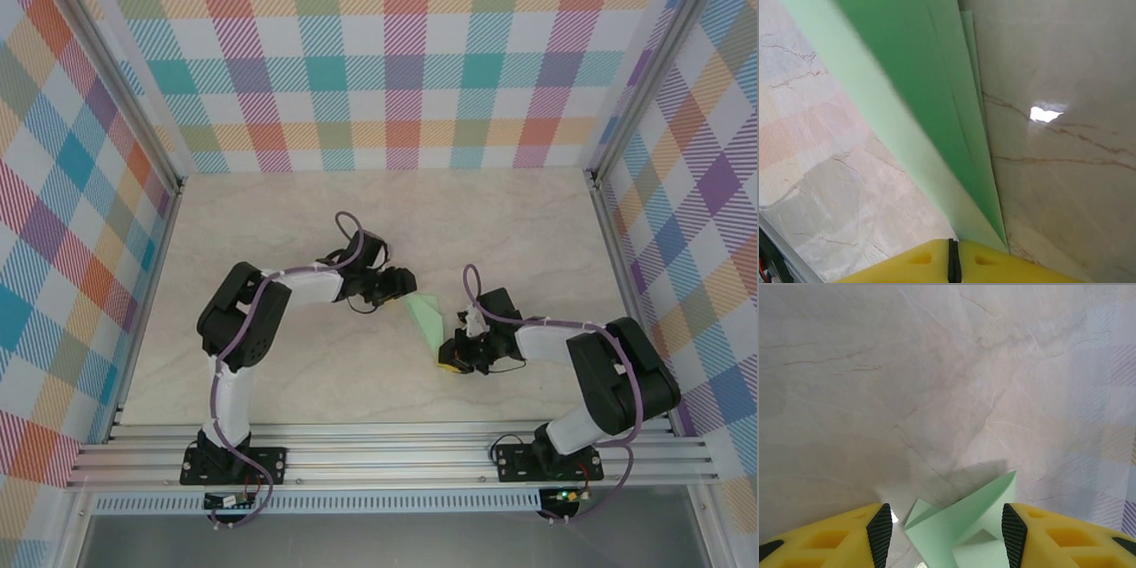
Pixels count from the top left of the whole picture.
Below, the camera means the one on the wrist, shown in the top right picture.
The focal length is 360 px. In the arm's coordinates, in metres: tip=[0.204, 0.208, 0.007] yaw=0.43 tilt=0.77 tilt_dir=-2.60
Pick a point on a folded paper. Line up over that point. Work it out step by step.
Folded paper: pixel (892, 24)
Where the gripper would land: (963, 252)
Offset right in the picture ≈ -0.012 m
Offset up in the picture ≈ 0.060 m
Picture right, in the arm's axes = (cos(yaw), sin(yaw)) = (cos(0.43), sin(0.43)) = (0.909, 0.417)
Picture up, in the arm's axes = (-sin(yaw), cos(yaw)) = (-0.417, 0.909)
Move = offset right * picture right + offset up * picture up = -0.012 * (0.909, 0.417) + 0.060 * (-0.417, 0.909) = (-0.036, 0.050) m
New position = tip + move = (0.204, 0.208) + (-0.036, 0.050) = (0.168, 0.258) m
Distance to move = sqrt((-0.036)^2 + 0.050^2) = 0.062 m
Already lined up (within 0.02 m)? 0.062 >= 0.02, so no
